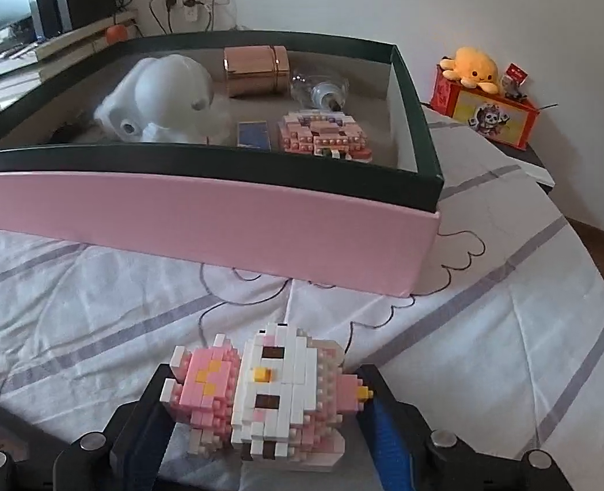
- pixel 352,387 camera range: 3.8 in
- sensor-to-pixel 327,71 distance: 11.6 in
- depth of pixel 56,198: 5.5 in
